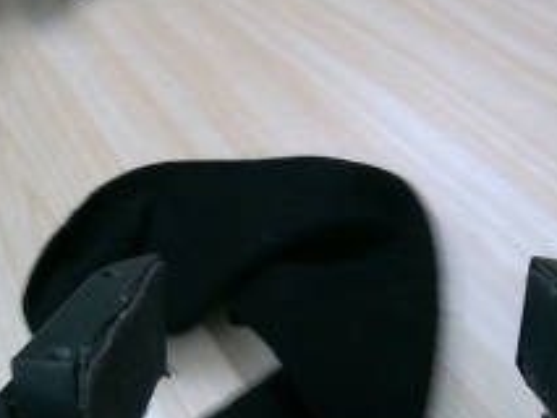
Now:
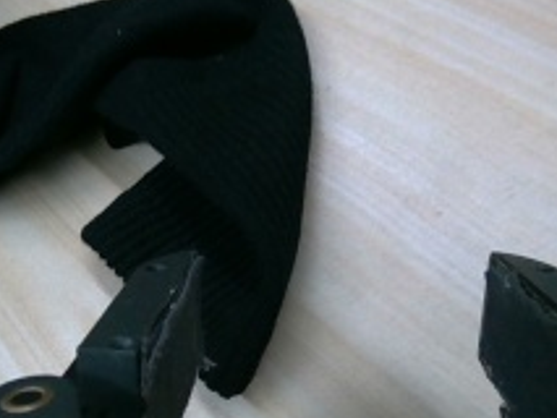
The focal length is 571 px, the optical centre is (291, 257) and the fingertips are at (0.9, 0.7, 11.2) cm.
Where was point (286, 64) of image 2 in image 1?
[415, 269]
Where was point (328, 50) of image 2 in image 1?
[458, 274]
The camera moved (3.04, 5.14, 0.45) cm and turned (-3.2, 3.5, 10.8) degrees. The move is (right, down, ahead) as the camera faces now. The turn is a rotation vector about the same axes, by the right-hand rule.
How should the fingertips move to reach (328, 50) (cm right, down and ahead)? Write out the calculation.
Same point in image 1: (458, 274)
Lens distortion: small
Corrected for the turn = (458, 274) rotated by (3.2, -3.5, -10.8) degrees = (418, 214)
Disparity in y = 214 − 50 = 164 px
Pixels from centre = 214 − 257 = -43 px
Depth = (focal length × move down − pixels from centre × move ahead) ÷ disparity = (571 × 5.14 − (-43) × 0.45) ÷ 164 = (2934.94 − (-19.35)) ÷ 164 = 2954.29 ÷ 164 = 18.0 cm
Right of the camera = (x − centre x) × depth ÷ focal length = (328 − 291) × 18.0 ÷ 571 = 1.2 cm
Down from the camera = (y − centre y) × depth ÷ focal length = (50 − 257) × 18.0 ÷ 571 = -6.5 cm
Offset = (right, down, depth) − fingertips = (1.2, -6.5, 18.0) − (0.9, 0.7, 11.2) = (0.3, -7.2, 6.8) cm
Would closing now pinch that exact spot? no
